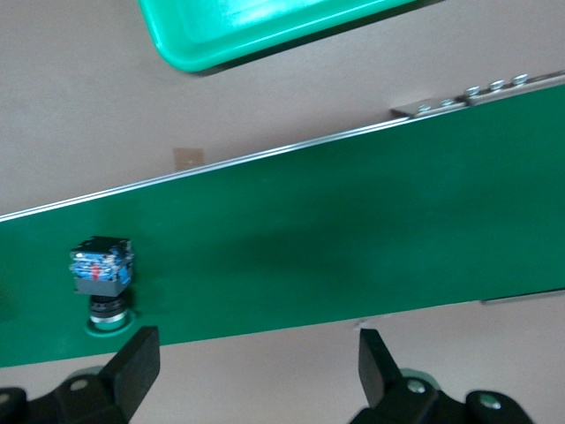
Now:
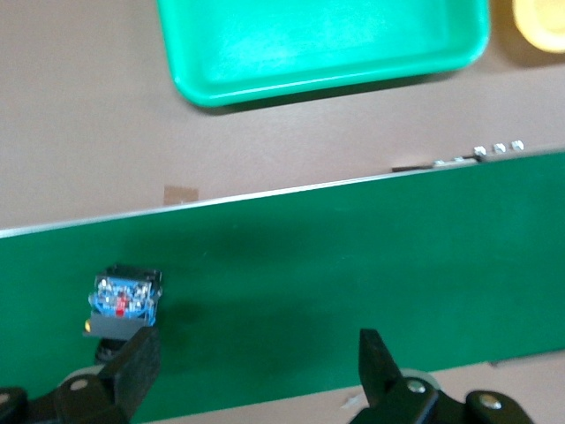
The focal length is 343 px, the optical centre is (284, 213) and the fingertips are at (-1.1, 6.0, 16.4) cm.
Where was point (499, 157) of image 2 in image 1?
[490, 98]
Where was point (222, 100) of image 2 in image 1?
[205, 63]
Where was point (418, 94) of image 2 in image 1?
[416, 21]
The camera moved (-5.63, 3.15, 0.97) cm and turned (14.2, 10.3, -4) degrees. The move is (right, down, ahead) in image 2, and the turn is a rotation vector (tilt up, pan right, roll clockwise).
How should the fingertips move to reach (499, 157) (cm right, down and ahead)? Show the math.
Match in image 1: (490, 98)
Lens distortion: small
Corrected for the turn = (490, 98) rotated by (-14.2, -10.3, 4) degrees = (410, 203)
Disparity in x = 410 - 499 = -89 px
Pixels from centre = 410 - 284 = 126 px
Depth = (focal length * move right - pixels from centre * move ahead) / disparity = (343 * (-5.63) - 126 * 0.97) / (-89) = (-1931.09 - 122.22) / (-89) = -2053.31 / (-89) = 23.1 cm
Right of the camera ~ 14.7 cm
Down from the camera ~ -3.8 cm
From the fingertips = (right, down, depth) - fingertips = (14.7, -3.8, 23.1) - (-1.1, 6.0, 16.4) = (15.8, -9.8, 6.7) cm
Would the fingertips close on that exact spot? no
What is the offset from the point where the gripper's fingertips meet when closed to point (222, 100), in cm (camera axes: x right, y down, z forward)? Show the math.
Match in image 1: (205, 63)
Lens distortion: small
Corrected for the turn = (205, 63) rotated by (-14.2, -10.3, 4) degrees = (153, 144)
Disparity in x = 153 - 222 = -69 px
Pixels from centre = 153 - 284 = -131 px
Depth = (focal length * move right - pixels from centre * move ahead) / disparity = (343 * (-5.63) - (-131) * 0.97) / (-69) = (-1931.09 - (-127.07)) / (-69) = -1804.02 / (-69) = 26.1 cm
Right of the camera = (x - centre x) * depth / focal length = (222 - 284) * 26.1 / 343 = -4.7 cm
Down from the camera = (y - centre y) * depth / focal length = (100 - 213) * 26.1 / 343 = -8.6 cm
From the fingertips = (right, down, depth) - fingertips = (-4.7, -8.6, 26.1) - (-1.1, 6.0, 16.4) = (-3.6, -14.6, 9.7) cm
Would the fingertips close on that exact spot? no
